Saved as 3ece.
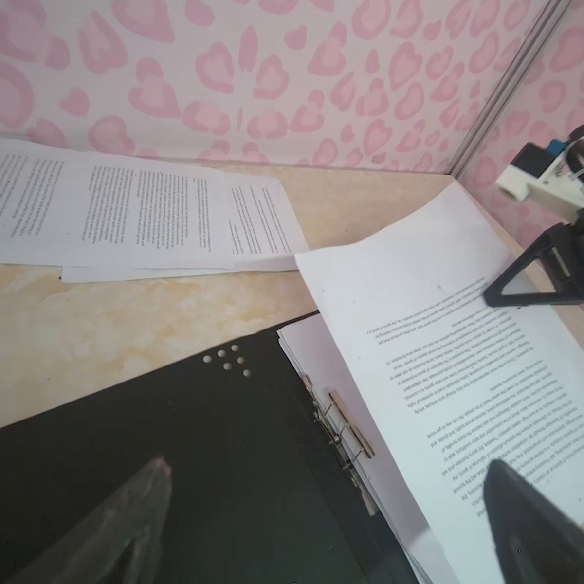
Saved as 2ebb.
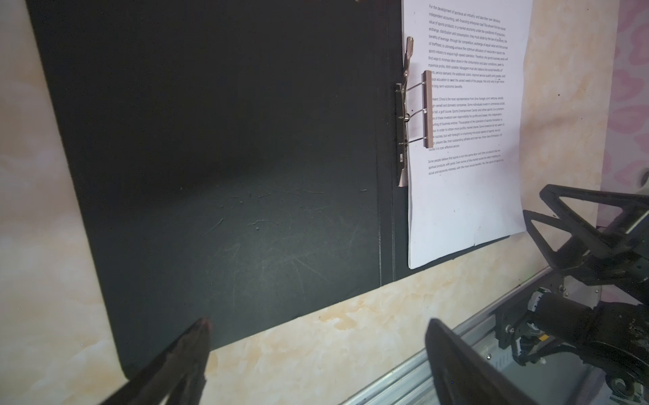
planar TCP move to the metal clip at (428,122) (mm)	right by 114, then up by 53
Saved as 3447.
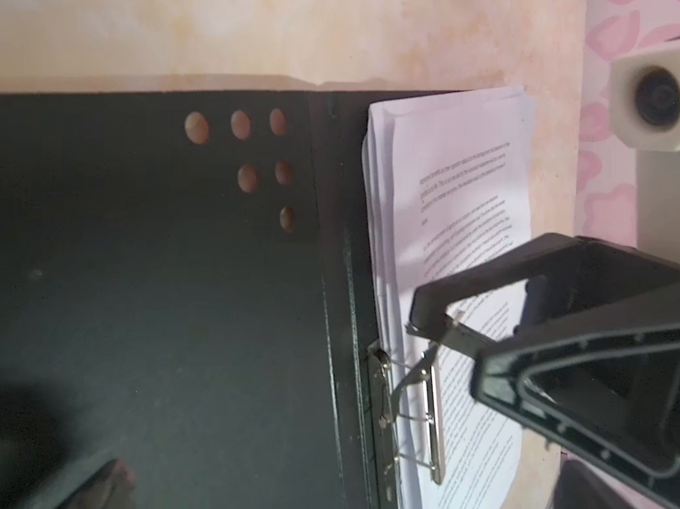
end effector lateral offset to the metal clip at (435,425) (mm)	right by 50
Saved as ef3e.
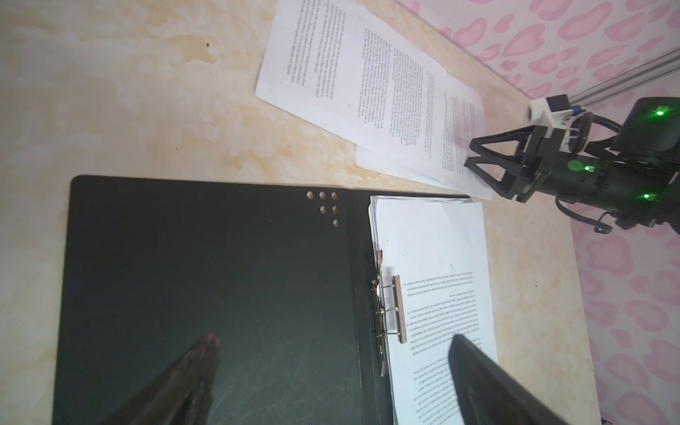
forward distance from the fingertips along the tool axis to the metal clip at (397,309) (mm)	134
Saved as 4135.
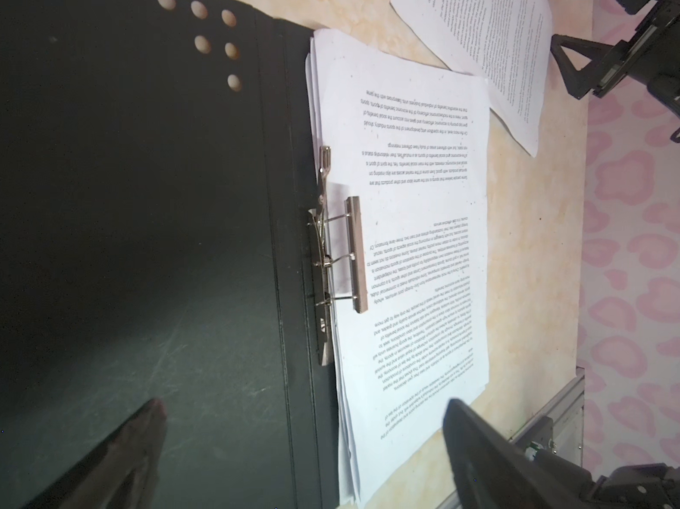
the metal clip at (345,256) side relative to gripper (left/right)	right
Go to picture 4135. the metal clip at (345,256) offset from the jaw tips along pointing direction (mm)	98
